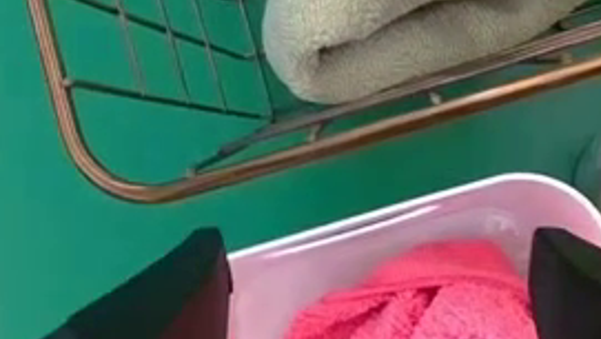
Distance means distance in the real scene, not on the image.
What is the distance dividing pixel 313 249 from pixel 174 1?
0.135 metres

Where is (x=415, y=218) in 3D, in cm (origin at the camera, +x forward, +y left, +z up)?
(20.4, -3.3, -1.4)

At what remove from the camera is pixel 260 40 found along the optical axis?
0.290 meters

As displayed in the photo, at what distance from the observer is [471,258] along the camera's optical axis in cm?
21.8

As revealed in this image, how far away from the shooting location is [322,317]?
0.787 ft

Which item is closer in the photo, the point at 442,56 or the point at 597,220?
the point at 597,220

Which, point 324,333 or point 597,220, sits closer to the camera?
point 597,220

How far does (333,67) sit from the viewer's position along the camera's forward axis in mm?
220

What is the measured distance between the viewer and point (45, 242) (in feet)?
1.011

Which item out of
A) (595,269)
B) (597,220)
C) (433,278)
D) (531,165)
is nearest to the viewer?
(595,269)

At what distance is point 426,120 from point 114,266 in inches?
7.36

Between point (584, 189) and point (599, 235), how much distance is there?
0.083 meters

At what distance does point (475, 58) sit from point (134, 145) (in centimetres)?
14.4

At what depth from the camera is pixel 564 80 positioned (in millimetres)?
149

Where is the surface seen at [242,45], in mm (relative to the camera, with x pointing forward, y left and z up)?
(290, 23, 50)

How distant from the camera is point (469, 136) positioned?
0.886 ft

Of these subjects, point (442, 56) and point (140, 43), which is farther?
point (140, 43)

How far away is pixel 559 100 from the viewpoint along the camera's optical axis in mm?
264

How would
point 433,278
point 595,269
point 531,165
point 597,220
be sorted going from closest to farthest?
point 595,269 → point 597,220 → point 433,278 → point 531,165

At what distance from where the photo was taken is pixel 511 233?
0.213m

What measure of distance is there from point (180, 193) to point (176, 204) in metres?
0.134

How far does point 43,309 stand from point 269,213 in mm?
107

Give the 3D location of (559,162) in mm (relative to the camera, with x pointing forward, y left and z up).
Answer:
(263, -96, 3)
